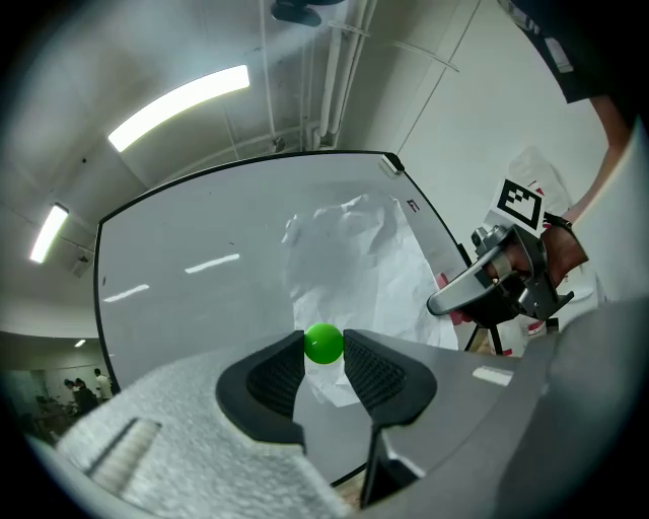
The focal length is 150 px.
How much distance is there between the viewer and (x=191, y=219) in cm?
29.9

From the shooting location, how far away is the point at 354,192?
1.582 feet

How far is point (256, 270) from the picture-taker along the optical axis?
0.304 m

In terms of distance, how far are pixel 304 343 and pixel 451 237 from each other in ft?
2.563

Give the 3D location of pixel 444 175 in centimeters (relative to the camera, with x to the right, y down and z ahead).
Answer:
(111.3, -76.2, 110.5)

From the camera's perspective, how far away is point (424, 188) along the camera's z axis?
134.3 cm

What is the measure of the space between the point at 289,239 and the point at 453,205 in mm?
1566

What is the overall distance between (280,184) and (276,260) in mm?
232

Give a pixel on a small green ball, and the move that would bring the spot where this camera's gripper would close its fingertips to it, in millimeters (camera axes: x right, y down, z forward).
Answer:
[325, 344], offset (-8, 10, -7)

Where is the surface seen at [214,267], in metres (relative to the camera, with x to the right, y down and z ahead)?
(-0.232, 0.020, 0.281)

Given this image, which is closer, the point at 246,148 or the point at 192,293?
the point at 192,293

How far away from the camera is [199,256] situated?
0.912ft

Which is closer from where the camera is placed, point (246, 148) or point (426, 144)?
point (426, 144)

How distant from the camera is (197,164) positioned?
1654 mm

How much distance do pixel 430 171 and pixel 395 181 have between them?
1.084 meters

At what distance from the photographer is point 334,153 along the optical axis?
54.4cm

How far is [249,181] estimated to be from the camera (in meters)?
0.384
